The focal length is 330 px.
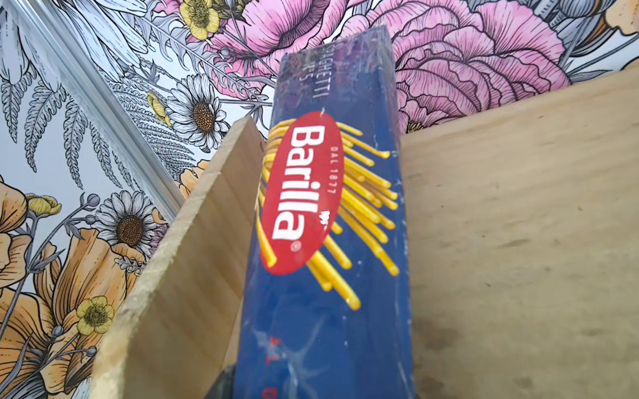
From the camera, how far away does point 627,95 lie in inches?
7.56

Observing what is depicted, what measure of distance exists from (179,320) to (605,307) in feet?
0.52

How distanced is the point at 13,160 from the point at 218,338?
0.50 meters

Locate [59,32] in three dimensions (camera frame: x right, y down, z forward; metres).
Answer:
(-0.401, -0.240, 0.491)

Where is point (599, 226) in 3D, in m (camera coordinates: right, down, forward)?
(0.116, 0.011, 0.140)

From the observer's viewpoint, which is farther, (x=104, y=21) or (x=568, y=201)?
(x=104, y=21)

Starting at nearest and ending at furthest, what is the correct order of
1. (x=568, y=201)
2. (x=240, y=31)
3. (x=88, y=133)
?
(x=568, y=201), (x=240, y=31), (x=88, y=133)

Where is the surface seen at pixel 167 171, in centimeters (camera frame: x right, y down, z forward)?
(-30.1, -5.2, 64.2)

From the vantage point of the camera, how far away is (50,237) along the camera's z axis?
487 millimetres

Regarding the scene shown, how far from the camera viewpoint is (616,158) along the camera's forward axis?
0.16 metres

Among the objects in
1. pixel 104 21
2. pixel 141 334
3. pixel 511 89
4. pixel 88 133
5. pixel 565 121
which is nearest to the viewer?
pixel 141 334

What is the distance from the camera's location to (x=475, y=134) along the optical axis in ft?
0.71

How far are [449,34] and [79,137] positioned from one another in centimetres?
57.0

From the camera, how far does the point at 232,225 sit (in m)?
0.19

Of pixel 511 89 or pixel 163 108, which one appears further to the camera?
pixel 163 108

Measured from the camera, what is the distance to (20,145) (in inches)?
18.11

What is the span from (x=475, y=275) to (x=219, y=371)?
121 millimetres

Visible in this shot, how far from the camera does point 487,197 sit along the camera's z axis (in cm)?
17.4

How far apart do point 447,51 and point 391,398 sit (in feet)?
1.27

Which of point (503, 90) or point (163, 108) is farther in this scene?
point (163, 108)

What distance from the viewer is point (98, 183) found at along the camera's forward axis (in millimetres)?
556

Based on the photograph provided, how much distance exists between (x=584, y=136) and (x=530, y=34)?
222mm

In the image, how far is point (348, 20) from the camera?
38.6cm
